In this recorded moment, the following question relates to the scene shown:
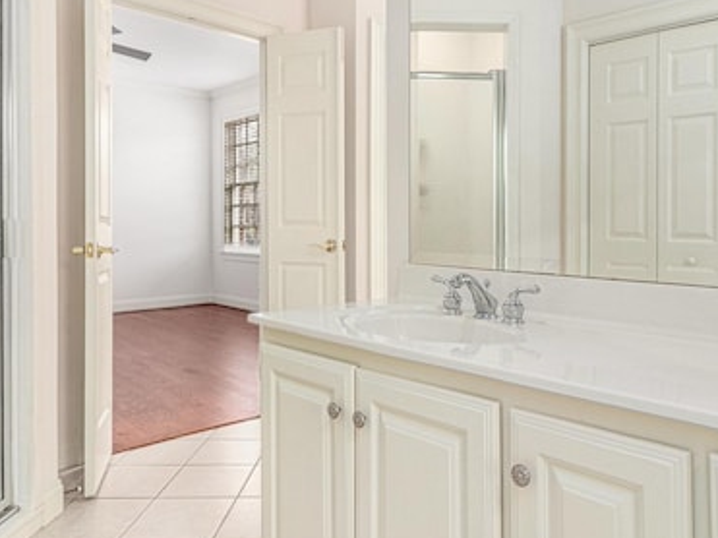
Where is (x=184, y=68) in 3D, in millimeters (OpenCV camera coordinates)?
(-1902, -2224, 6450)

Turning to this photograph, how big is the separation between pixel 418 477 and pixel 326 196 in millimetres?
2314

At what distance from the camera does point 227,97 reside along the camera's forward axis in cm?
735

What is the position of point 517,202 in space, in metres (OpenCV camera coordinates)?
(0.45, -0.19, 1.61)

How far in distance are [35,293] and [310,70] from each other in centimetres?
187

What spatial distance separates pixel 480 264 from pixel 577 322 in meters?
0.38

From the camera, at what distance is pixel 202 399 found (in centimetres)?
371

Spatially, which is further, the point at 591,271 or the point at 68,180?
the point at 68,180

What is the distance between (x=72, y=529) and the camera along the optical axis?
2212 millimetres

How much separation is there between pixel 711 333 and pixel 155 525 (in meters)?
1.97

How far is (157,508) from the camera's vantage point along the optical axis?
2.36 metres

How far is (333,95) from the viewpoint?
320cm

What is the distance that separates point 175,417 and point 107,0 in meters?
2.17

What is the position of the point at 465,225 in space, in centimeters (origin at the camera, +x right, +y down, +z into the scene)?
(33, -14, 175)

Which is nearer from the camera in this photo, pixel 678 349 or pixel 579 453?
pixel 579 453

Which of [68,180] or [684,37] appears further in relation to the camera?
[68,180]

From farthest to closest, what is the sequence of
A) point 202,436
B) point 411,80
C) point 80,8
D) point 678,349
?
point 202,436, point 80,8, point 411,80, point 678,349

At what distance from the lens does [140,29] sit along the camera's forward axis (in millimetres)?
5136

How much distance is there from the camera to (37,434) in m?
2.18

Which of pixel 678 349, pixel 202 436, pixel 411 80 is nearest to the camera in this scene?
pixel 678 349

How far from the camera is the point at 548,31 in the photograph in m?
1.50

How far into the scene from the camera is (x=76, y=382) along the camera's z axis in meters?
2.60

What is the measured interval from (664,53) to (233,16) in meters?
2.52
